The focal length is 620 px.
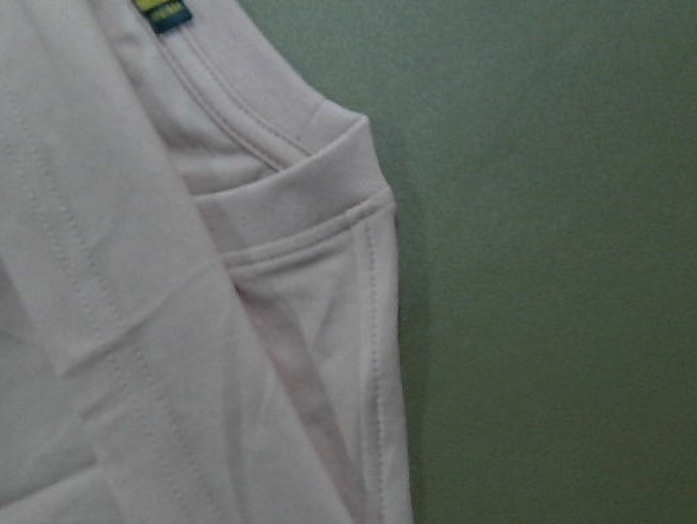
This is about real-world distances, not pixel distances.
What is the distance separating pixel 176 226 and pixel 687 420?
5.33 inches

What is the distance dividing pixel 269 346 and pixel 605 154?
0.327 feet

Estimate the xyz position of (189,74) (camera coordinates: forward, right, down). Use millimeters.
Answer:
(163, -42, -49)

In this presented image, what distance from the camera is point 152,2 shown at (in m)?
0.166

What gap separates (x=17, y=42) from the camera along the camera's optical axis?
162 mm

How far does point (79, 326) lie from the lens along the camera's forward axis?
154 millimetres

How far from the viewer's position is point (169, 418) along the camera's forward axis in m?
0.151

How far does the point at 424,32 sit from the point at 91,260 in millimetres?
105

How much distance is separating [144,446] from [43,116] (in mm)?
88

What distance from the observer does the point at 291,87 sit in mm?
163

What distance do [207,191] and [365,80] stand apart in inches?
2.01

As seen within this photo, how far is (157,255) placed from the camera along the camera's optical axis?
0.153 meters

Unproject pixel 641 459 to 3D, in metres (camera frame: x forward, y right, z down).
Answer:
(0.150, 0.072, 0.049)

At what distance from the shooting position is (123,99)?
159 mm

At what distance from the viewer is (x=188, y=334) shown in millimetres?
151

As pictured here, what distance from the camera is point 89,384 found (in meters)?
0.152

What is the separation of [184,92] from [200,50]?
0.012 m

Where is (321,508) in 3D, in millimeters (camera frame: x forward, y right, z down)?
(147, -6, 59)
